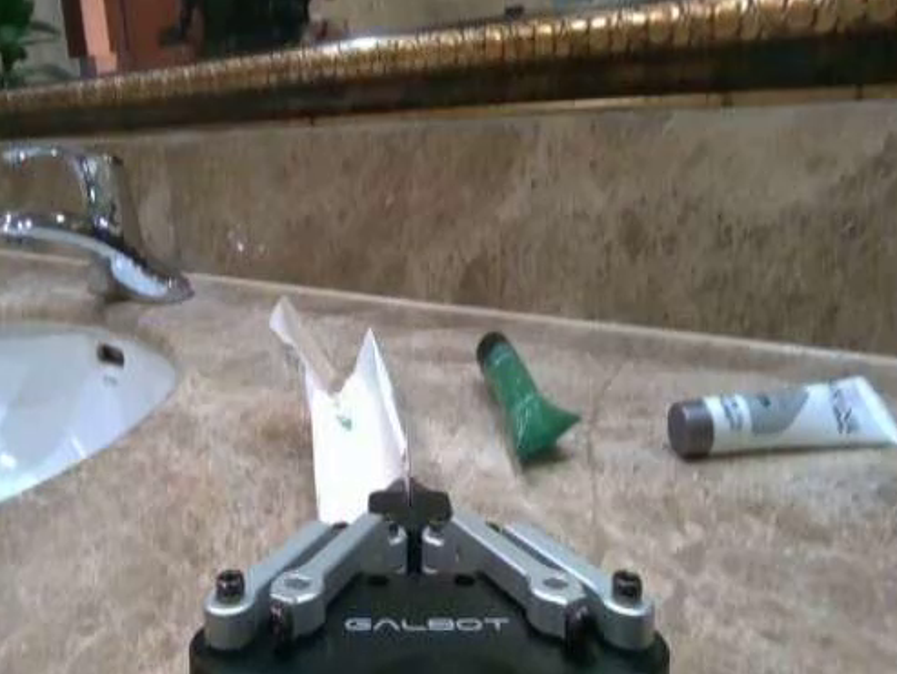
The physical length of the white tube at (779, 418) comes to roughly 11.7 centimetres.
The vector from the green tube at (523, 394) to the white tube at (779, 418) has a length of 12.7 centimetres.
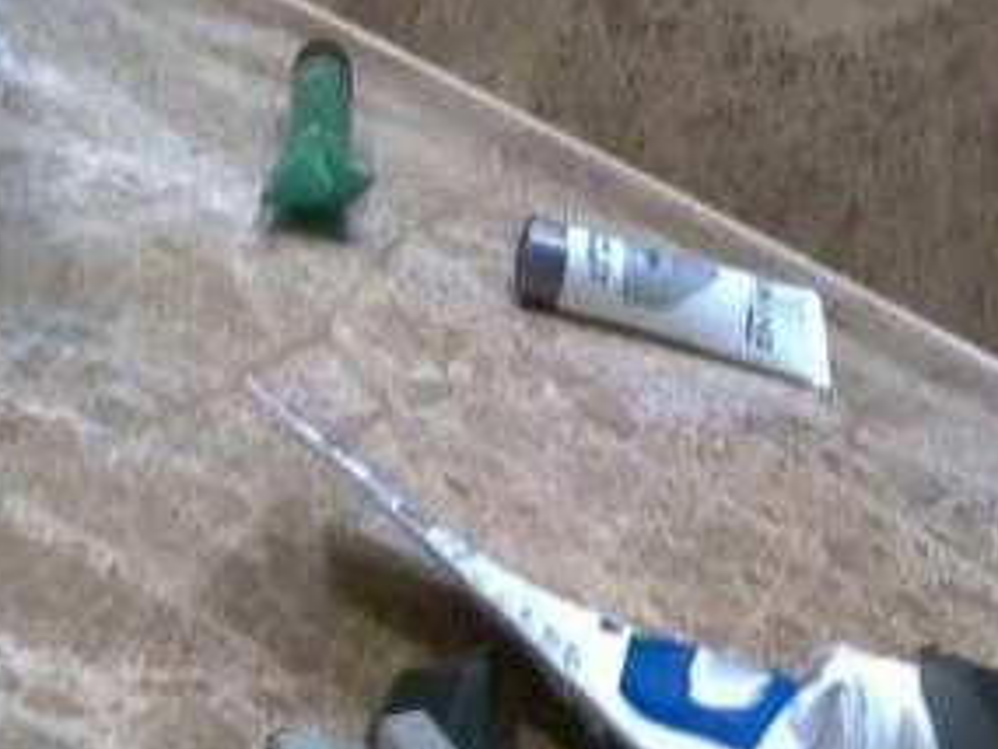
The physical length of the small white tube at (670, 302) comes to roughly 11.7 centimetres.
The vector from the green tube at (320, 141) to the small white tube at (670, 302) has a length of 12.3 centimetres.
